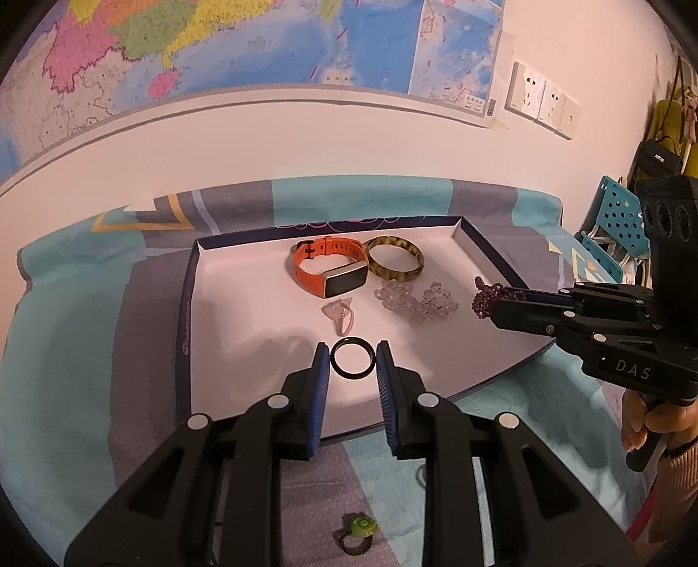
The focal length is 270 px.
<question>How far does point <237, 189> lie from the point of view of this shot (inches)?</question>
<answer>Roughly 10.6 inches.</answer>
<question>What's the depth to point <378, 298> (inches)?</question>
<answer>Roughly 9.1 inches.</answer>
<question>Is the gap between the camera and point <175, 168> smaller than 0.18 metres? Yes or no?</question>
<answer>No.</answer>
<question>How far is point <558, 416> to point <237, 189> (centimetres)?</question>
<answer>Roughly 39.4 centimetres.</answer>
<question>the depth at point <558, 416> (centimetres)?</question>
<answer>Roughly 15.8 centimetres.</answer>
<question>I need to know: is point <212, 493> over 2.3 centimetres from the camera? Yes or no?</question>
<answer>Yes.</answer>
